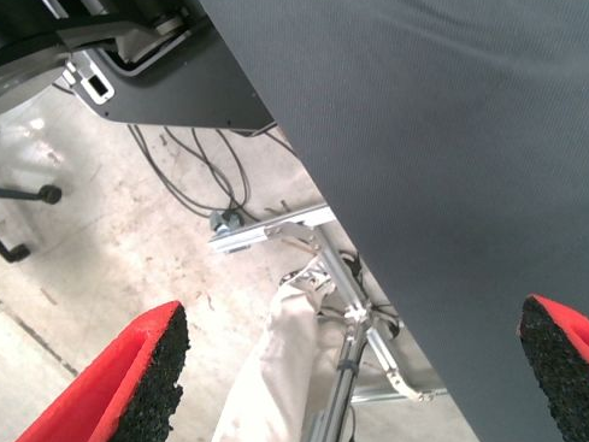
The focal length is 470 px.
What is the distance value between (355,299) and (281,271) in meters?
0.295

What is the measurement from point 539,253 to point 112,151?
1.449 metres

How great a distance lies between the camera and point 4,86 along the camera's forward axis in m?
0.413

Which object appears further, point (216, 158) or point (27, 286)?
point (27, 286)

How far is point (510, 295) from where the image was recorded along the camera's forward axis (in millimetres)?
219

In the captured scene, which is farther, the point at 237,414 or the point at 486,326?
the point at 237,414

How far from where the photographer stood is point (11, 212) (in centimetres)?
177.5

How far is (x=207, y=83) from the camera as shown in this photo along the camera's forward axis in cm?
84.2

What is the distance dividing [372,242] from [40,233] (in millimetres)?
1855

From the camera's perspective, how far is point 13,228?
71.80 inches

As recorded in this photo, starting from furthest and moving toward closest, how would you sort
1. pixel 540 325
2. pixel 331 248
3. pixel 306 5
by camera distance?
pixel 331 248 > pixel 306 5 > pixel 540 325

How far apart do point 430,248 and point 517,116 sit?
73 millimetres

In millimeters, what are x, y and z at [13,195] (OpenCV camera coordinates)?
(-957, -87, 1612)

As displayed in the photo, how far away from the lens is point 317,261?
1.394 metres

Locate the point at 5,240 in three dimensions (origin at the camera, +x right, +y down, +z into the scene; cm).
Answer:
(-114.3, 7.5, 187.7)

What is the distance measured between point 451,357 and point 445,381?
1.9 centimetres

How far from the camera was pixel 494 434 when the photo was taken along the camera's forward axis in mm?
271

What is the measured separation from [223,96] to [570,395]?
2.722 ft

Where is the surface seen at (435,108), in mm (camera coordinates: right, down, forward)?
(57, -45, 183)

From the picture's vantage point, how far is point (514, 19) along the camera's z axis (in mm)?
157

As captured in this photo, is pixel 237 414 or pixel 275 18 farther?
pixel 237 414

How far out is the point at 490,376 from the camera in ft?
0.817

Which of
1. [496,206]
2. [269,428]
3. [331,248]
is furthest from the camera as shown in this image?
[331,248]
